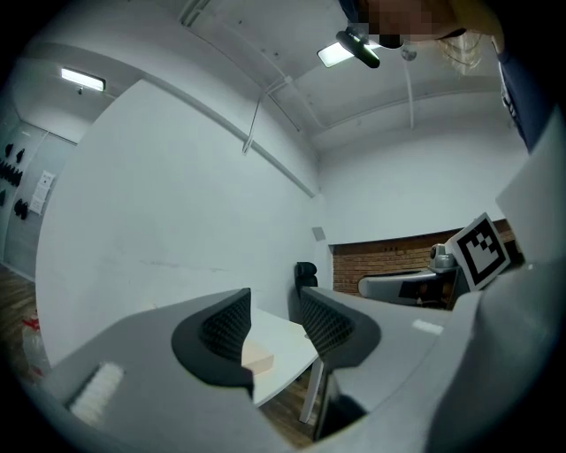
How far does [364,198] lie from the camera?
1694 millimetres

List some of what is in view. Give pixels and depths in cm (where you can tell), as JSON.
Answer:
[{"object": "table", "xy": [287, 341], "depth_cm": 50.7}, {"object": "slab", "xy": [259, 356]}]

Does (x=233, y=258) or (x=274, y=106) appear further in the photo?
(x=274, y=106)

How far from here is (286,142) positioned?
157.5cm

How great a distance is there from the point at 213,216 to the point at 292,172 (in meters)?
1.098

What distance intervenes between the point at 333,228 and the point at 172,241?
6.027 ft

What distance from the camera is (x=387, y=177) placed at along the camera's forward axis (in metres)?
1.547

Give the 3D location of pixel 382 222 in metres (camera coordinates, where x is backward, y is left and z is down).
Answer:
(-1.475, -1.307, -0.016)

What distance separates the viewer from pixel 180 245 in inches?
24.34

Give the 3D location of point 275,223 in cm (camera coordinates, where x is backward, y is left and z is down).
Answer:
(-126.1, 5.3, -0.4)

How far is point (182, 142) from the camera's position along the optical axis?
2.151 ft

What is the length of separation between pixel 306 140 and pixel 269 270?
2.158 m

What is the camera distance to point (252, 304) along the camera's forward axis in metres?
0.904

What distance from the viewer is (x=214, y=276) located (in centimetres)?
73.4

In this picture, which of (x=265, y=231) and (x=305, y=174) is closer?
(x=265, y=231)

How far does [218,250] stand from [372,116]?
2.743m

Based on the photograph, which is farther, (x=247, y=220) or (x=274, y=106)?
(x=274, y=106)

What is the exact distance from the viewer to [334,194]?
1.999 metres
